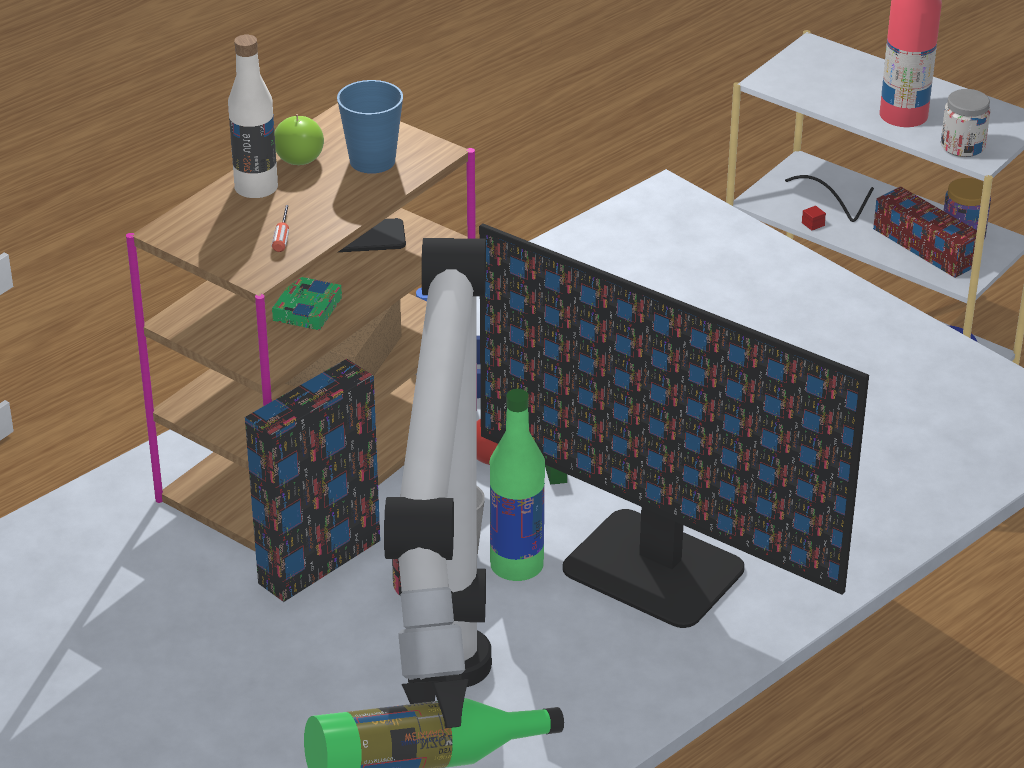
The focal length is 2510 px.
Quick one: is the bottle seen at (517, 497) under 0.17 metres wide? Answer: yes
